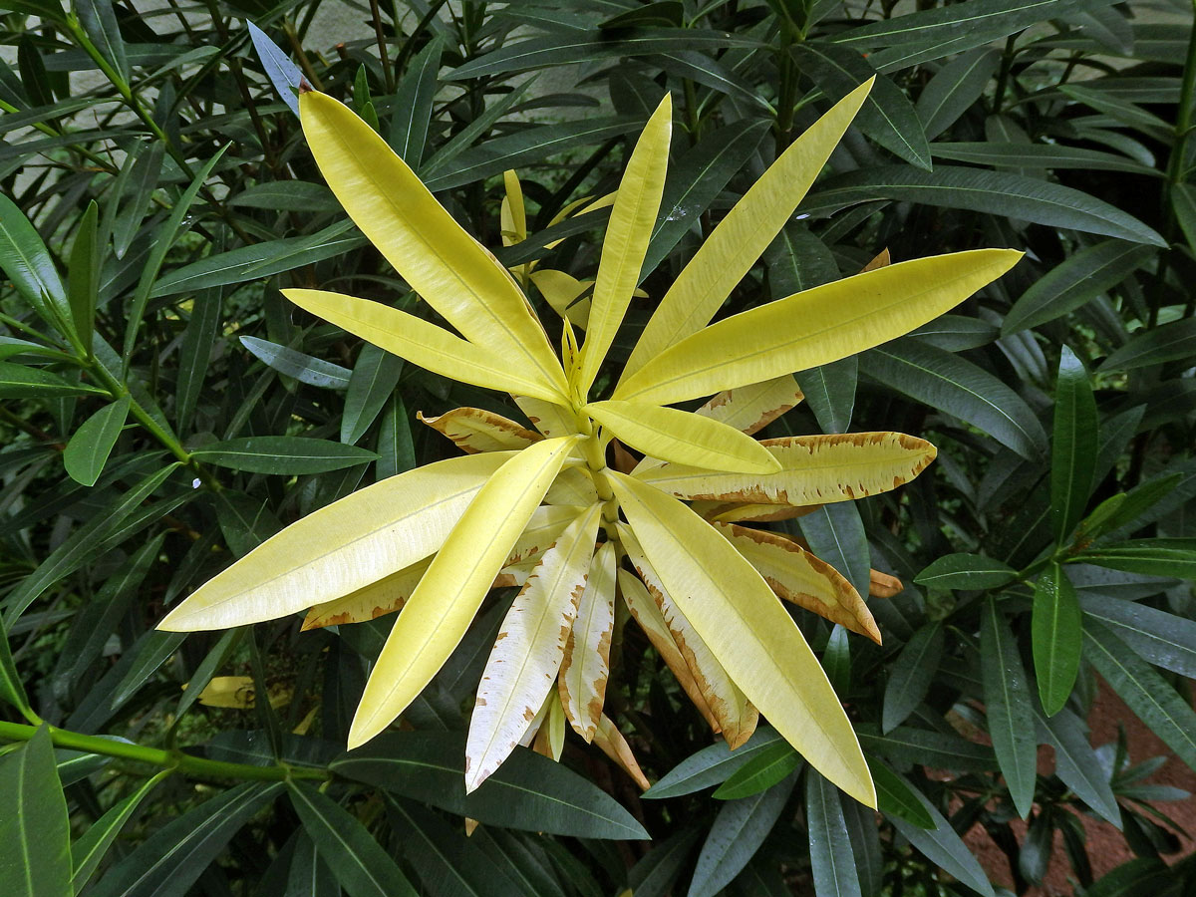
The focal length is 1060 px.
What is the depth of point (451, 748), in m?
0.433
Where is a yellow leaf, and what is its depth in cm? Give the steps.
Position in the image: (814, 324)
Edge pixels: (614, 396), (1019, 256)
Apparent size = sqrt((1019 - 614)^2 + (396 - 256)^2) = 429 px
True size ≈ 12.3 cm
Depth = focal length * true size / apparent size = 1060 * 12.3 / 429 = 30.4 cm
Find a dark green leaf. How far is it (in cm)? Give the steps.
Position in the image: (981, 197)
Edge pixels: (823, 183), (1164, 240)
Apparent size = sqrt((1164 - 823)^2 + (240 - 183)^2) = 346 px
True size ≈ 13.8 cm
Depth = focal length * true size / apparent size = 1060 * 13.8 / 346 = 42.3 cm
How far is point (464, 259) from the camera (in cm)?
32.1
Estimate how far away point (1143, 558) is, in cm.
40.8
